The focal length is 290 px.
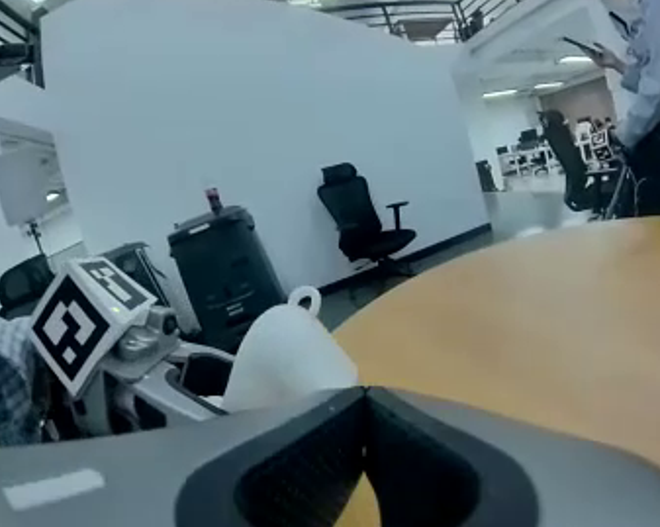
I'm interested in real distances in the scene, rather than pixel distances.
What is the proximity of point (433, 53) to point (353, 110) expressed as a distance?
1094 millimetres

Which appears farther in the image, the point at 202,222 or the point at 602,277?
the point at 202,222

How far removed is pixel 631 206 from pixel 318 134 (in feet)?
7.183

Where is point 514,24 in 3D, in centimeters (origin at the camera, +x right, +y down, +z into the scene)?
(225.9, -306.0, 264.6)

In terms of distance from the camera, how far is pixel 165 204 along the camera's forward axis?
2.199m

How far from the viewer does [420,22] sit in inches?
136.24

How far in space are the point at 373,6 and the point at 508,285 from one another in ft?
15.190

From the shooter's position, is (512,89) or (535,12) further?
(512,89)

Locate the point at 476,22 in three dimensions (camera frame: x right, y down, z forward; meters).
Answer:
(2.126, -3.670, 3.328)

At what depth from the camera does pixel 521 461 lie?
5.4 cm

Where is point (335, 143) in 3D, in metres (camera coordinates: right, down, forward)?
(0.035, -1.003, 2.375)

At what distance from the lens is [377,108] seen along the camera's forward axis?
238.6 cm

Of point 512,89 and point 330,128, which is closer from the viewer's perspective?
point 330,128

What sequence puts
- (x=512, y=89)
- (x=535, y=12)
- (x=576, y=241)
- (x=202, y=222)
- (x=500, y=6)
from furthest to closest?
(x=512, y=89), (x=500, y=6), (x=535, y=12), (x=202, y=222), (x=576, y=241)

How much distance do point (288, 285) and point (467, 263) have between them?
1.990 meters

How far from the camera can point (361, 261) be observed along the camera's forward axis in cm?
257.5

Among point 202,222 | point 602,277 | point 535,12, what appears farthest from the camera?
point 535,12

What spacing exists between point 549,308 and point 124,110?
289.0 cm

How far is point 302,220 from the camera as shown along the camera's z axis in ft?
7.987

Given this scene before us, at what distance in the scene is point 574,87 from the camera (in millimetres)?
3157

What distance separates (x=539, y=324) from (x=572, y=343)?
64 millimetres

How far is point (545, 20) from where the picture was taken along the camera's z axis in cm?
222.3

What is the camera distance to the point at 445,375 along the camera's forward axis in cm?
33.5
